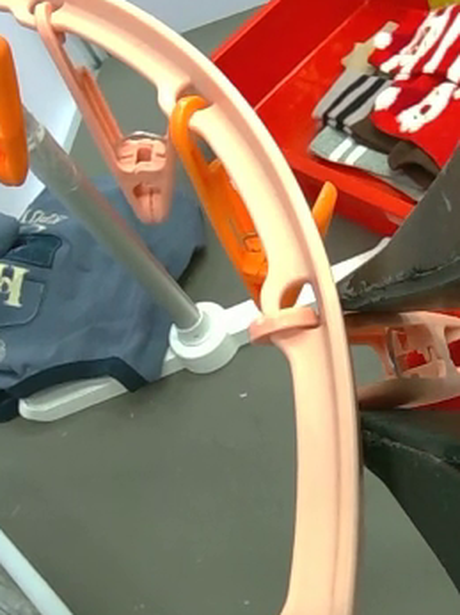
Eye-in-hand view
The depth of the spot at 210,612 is 471 millimetres.
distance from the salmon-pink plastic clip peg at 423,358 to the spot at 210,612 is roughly 385 millimetres
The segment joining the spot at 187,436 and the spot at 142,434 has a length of 45 millimetres.
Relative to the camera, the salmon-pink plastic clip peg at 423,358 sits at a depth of 149 millimetres.
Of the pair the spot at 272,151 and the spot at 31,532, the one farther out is the spot at 31,532.
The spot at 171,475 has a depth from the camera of 554 millimetres.
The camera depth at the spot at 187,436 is 571 millimetres.
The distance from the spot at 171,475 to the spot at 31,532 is 137 millimetres.
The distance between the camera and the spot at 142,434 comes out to 592 millimetres.
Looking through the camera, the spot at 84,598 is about 522 millimetres away.
